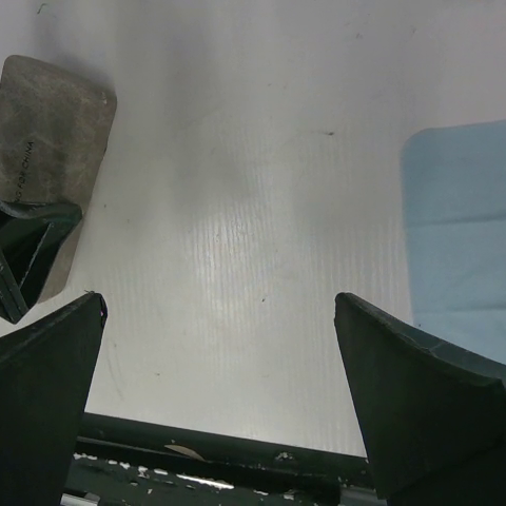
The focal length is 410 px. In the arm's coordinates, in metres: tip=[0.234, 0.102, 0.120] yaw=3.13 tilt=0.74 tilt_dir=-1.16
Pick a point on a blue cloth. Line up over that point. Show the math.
Blue cloth: pixel (482, 183)
Going straight down, the gripper lands at: (284, 243)
Error right in the picture ≈ 0.102 m
Error up in the picture ≈ 0.038 m
Picture right, in the arm's axes = (cos(yaw), sin(yaw)) = (cos(3.13), sin(3.13)) = (-1.000, 0.012)
Picture up, in the arm's axes = (-sin(yaw), cos(yaw)) = (-0.012, -1.000)
Move = error right × picture right + error up × picture up = 0.102 × (-1.000, 0.012) + 0.038 × (-0.012, -1.000) = (-0.102, -0.037) m
Target = tip + move = (0.234, 0.102) + (-0.102, -0.037) = (0.132, 0.065) m
Distance to move = √((-0.102)² + (-0.037)²) = 0.109 m
Lined up to begin with (within 0.02 m)? 0.109 ≥ 0.02, so no
